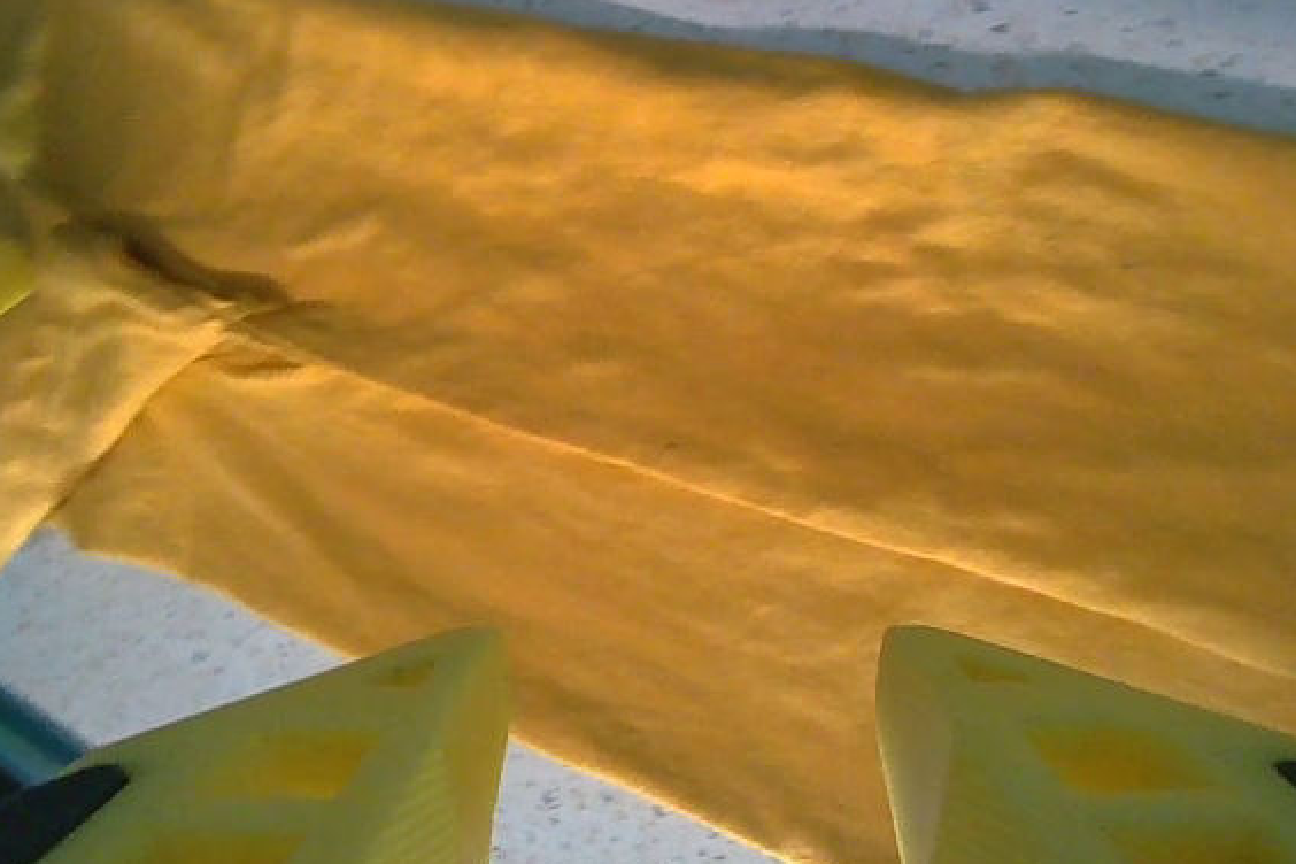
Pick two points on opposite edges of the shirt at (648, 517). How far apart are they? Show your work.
Physical size ≈ 20.4 cm
Opposite edges: (609, 777), (721, 48)
Size in pixels = sqrt((721 - 609)^2 + (777 - 48)^2) = 738 px
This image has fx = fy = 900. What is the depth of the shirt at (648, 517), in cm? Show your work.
Depth = focal length * physical size / size in pixels = 900 * 20.4 / 738 = 24.9 cm
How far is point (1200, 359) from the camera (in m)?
0.188
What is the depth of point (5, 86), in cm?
31.6
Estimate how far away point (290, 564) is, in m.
0.299
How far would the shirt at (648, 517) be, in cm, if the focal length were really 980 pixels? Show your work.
Depth = focal length * physical size / size in pixels = 980 * 20.4 / 738 = 27.1 cm
